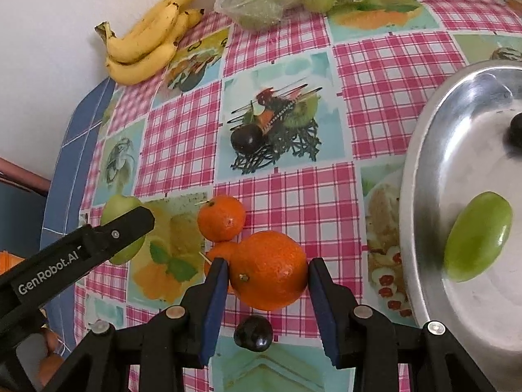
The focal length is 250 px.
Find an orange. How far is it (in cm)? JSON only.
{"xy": [267, 263], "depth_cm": 10.7}
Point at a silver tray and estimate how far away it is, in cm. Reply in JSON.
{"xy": [460, 156], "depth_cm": 13.4}
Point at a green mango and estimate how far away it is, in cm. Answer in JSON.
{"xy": [478, 237], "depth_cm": 9.8}
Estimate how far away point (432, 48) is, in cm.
15.7
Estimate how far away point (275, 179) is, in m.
0.195
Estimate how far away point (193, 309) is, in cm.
7.8
